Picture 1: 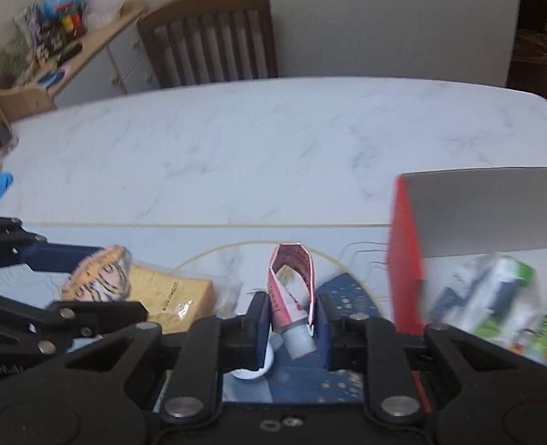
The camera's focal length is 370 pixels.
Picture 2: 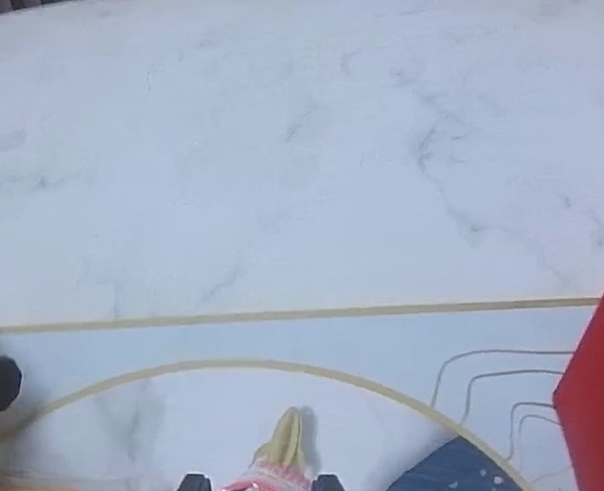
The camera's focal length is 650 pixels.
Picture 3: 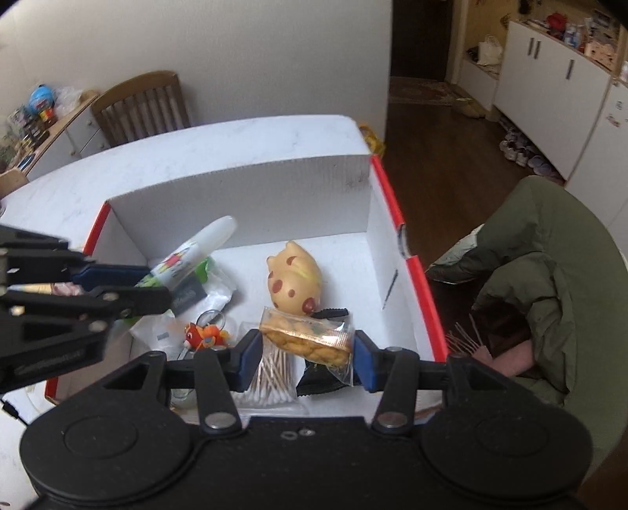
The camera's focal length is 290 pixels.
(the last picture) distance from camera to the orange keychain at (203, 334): 244 mm
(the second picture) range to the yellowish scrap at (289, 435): 212 mm
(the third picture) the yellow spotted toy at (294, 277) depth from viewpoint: 243 mm
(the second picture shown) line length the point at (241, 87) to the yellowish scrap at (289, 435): 210 mm
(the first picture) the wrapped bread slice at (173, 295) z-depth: 316 mm
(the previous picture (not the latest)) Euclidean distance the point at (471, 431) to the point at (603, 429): 49 mm
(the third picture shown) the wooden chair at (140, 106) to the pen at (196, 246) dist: 1248 mm
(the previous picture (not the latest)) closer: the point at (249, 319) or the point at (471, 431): The point at (471, 431)
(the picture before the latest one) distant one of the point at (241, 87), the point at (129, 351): The point at (241, 87)
